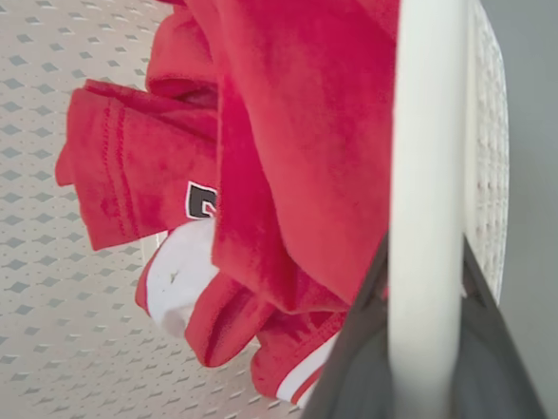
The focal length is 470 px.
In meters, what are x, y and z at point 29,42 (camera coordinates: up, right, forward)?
(0.092, -0.134, 0.293)

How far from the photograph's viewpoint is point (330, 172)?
0.412 ft

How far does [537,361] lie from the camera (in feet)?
1.200

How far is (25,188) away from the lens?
0.302 m

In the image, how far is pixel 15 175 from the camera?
0.987 feet

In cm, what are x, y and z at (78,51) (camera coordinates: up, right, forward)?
(9.0, -11.1, 29.9)

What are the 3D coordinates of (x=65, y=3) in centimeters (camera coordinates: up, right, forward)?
(11.4, -11.5, 28.9)

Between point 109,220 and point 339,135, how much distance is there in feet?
0.530

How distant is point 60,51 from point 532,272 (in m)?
0.374

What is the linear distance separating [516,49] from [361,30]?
1.038 feet

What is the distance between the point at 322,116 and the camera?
0.127m

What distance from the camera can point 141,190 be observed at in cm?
24.6

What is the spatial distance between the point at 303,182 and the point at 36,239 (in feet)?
0.741

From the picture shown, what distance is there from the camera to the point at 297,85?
0.418 feet

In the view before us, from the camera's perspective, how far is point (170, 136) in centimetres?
23.4

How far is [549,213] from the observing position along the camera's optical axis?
0.357 meters
